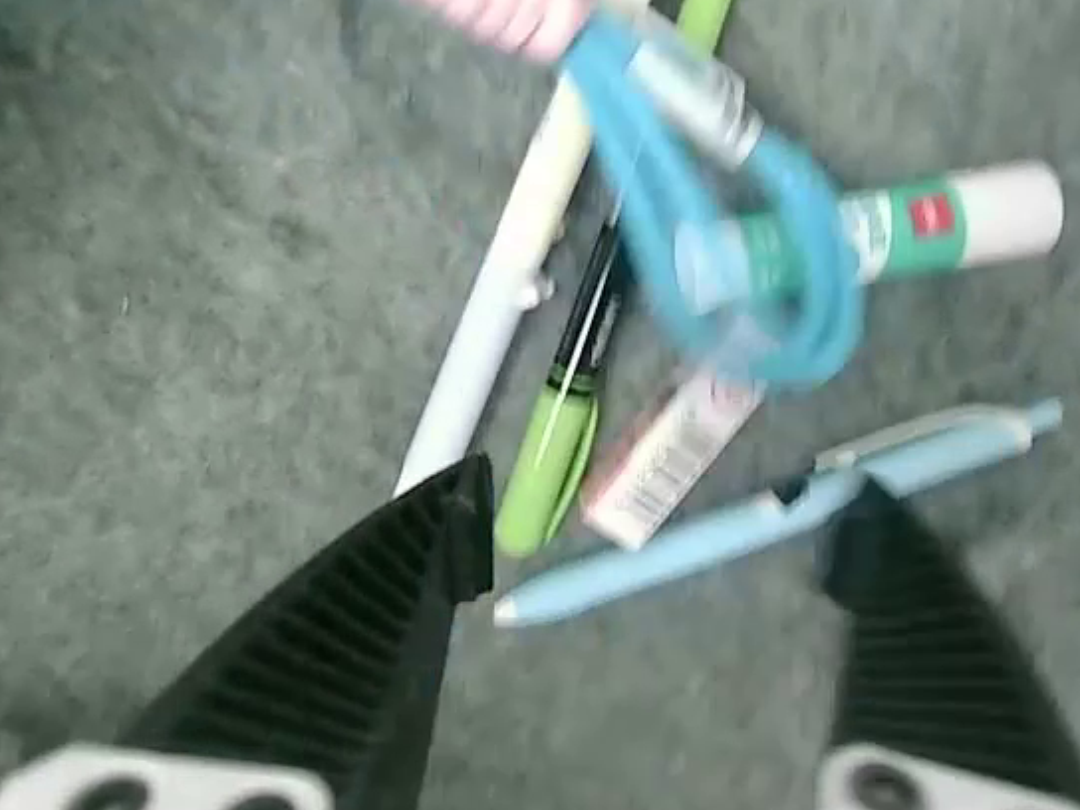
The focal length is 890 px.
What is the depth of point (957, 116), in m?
0.202
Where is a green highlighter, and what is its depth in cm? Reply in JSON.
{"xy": [588, 350], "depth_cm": 20.0}
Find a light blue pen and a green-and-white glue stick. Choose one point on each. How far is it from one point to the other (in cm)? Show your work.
Light blue pen: pixel (816, 489), depth ≈ 21.4 cm
Green-and-white glue stick: pixel (916, 229), depth ≈ 19.3 cm
Offset in the image plane ≈ 6.1 cm
Depth offset = 21.4 − 19.3 = 2.1 cm
Distance = √(offset in the image plane² + depth offset²) = √(6.1² + 2.1²) = 6.5 cm
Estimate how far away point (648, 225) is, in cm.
18.5
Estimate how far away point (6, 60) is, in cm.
18.4
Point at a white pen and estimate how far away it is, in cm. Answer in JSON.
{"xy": [521, 251], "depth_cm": 19.3}
